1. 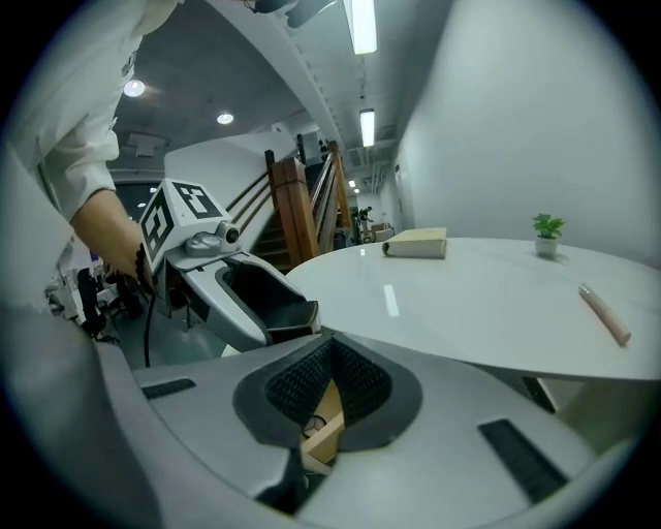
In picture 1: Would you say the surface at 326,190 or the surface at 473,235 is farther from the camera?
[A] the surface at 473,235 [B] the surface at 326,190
[B] the surface at 326,190
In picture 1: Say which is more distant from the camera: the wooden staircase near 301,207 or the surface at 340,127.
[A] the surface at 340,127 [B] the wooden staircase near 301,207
[A] the surface at 340,127
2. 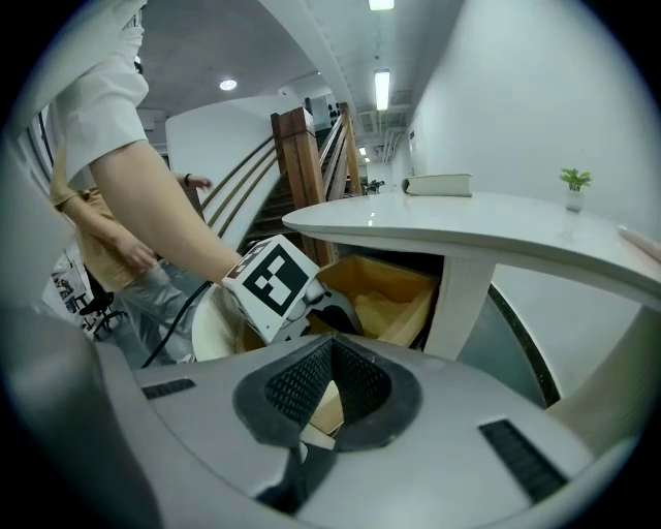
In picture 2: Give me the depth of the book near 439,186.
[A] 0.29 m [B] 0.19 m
[A] 0.29 m
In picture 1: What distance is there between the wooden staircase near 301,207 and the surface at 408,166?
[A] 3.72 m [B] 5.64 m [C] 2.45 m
[C] 2.45 m
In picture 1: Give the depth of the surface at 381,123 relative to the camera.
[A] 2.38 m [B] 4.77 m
[A] 2.38 m
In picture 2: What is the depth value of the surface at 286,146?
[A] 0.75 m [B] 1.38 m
[A] 0.75 m
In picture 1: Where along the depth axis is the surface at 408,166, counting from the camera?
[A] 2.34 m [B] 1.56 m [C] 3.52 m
[A] 2.34 m
